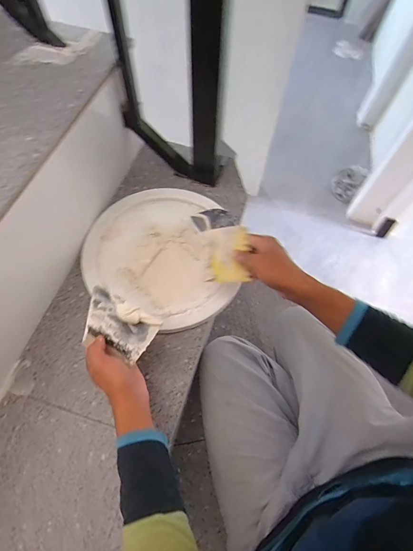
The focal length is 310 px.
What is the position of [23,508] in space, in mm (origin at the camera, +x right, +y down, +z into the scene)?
(-248, 315, 416)

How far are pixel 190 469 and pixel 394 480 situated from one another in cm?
35.3

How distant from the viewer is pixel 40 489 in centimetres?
42.6

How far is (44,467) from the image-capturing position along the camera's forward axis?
1.437 feet

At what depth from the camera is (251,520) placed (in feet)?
1.51

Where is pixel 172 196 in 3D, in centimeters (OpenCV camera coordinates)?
(-6.9, -16.2, 63.1)

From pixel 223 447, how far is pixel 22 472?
0.30m

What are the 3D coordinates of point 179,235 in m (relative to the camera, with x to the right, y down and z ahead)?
(-0.052, -0.077, 0.597)

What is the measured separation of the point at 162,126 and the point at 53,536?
822 mm

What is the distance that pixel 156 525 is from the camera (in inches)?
12.97

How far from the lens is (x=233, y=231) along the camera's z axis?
47.7 centimetres

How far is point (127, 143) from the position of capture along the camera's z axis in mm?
641

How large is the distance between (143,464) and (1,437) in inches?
9.59

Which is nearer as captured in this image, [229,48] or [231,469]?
[231,469]

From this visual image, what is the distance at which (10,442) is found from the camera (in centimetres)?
44.8

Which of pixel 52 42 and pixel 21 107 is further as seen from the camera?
pixel 52 42

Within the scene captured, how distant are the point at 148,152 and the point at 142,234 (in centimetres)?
22.3

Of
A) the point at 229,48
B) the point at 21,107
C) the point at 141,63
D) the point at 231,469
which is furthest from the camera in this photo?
the point at 229,48

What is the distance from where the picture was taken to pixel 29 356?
502 mm

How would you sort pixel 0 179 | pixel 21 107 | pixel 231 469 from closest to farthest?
pixel 0 179 → pixel 21 107 → pixel 231 469

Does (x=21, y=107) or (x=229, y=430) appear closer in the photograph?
(x=21, y=107)

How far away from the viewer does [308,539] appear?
36.2 cm

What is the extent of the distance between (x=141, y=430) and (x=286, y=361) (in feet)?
1.16
